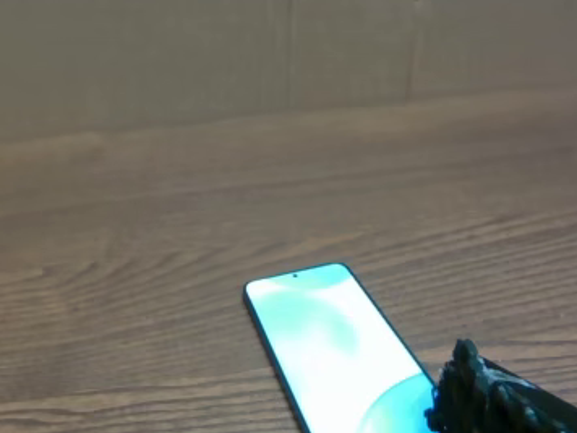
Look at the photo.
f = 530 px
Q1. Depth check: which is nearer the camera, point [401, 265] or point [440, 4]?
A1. Point [401, 265]

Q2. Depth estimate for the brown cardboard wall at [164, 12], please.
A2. Roughly 540 mm

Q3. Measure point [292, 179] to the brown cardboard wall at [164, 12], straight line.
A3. Roughly 232 mm

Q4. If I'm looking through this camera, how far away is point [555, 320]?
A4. Roughly 353 mm

